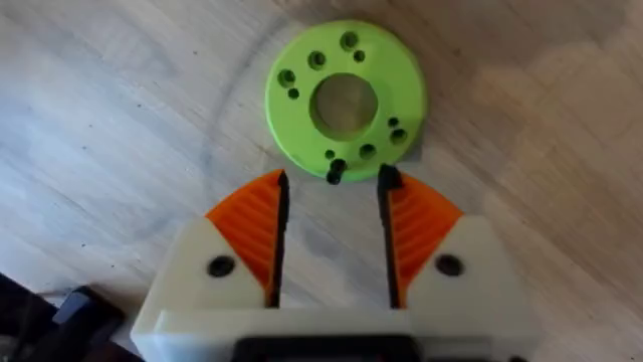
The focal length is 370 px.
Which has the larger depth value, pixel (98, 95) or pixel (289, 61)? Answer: pixel (98, 95)
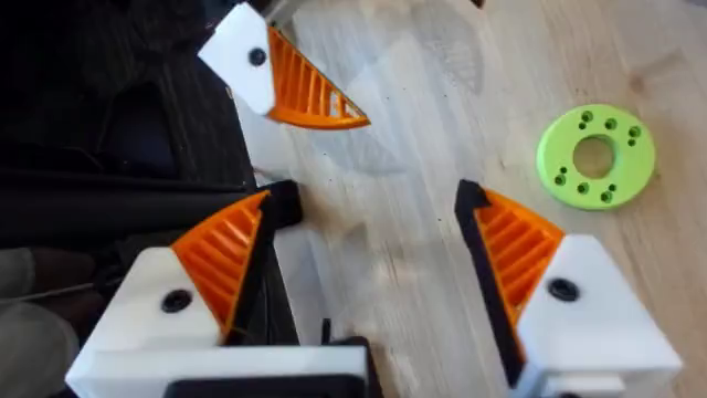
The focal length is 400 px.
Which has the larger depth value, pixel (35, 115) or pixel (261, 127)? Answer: pixel (35, 115)
